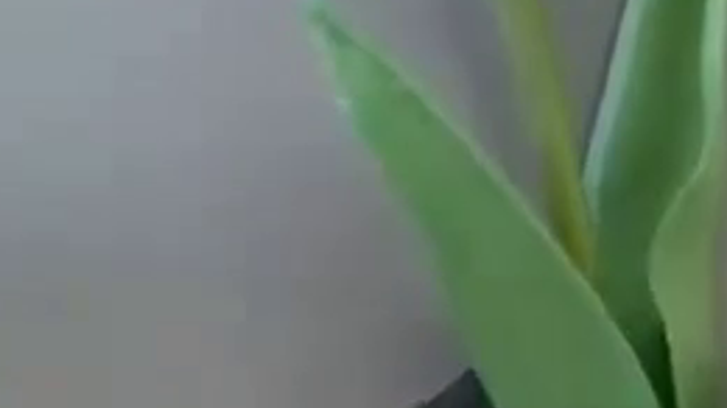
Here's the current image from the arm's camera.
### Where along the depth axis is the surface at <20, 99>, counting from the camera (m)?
~0.089 m

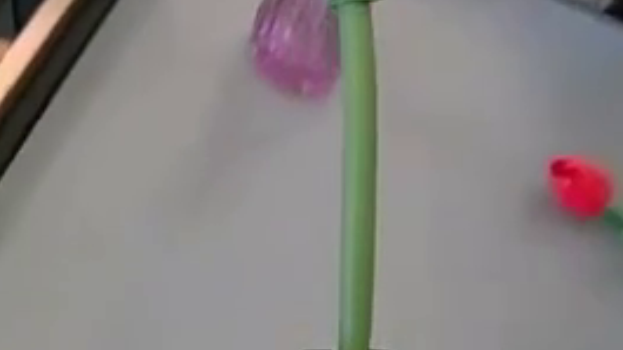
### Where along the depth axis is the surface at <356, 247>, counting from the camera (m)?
~0.101 m

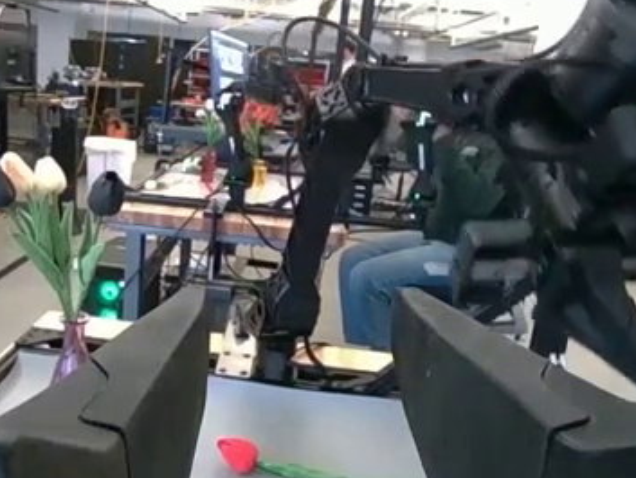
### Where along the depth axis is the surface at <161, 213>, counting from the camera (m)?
~1.809 m

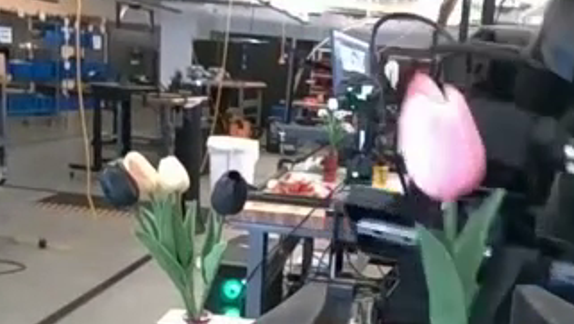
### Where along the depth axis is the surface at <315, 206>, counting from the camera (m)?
~1.919 m

